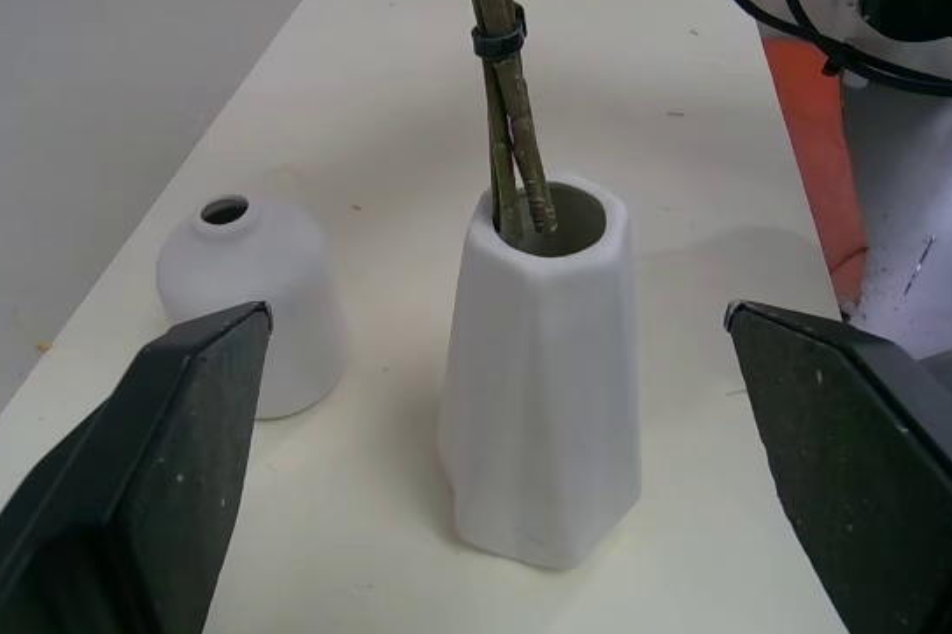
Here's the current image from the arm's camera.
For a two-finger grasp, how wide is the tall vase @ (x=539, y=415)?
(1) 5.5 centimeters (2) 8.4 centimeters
1
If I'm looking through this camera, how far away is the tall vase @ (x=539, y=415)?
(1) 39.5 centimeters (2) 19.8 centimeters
2
